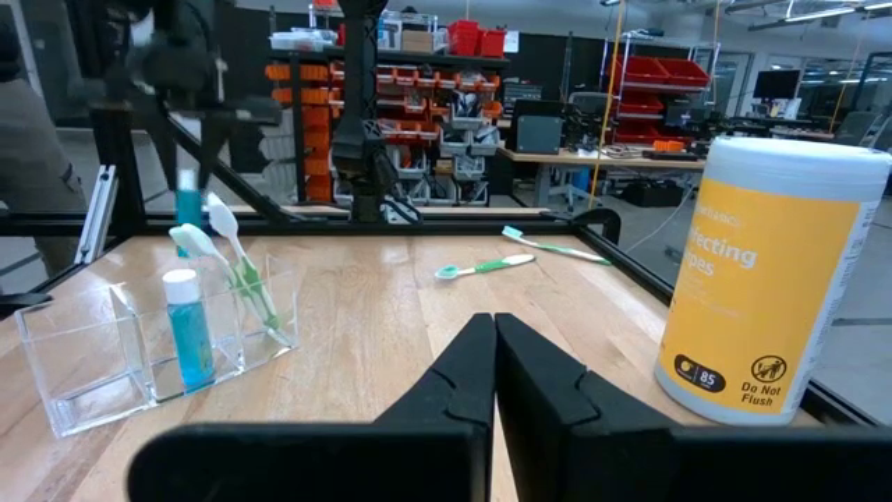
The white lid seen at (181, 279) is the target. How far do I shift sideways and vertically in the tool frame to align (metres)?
Left by 0.207 metres, then down by 0.079 metres.
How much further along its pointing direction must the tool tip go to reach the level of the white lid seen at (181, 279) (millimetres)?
206 millimetres.
